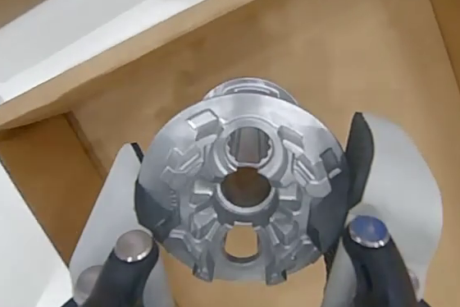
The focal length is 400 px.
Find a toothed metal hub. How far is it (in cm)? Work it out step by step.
Location: (242, 156)
Edges: (175, 117), (317, 259)
Apparent span = √((317 − 175)² + (259 − 117)²) = 201 px
Actual span ≈ 5.7 cm
Depth = focal length × actual span ÷ apparent span = 400 × 5.7 ÷ 201 = 11.3 cm
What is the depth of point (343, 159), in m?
0.107
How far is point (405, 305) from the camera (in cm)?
7.3
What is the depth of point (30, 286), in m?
0.240
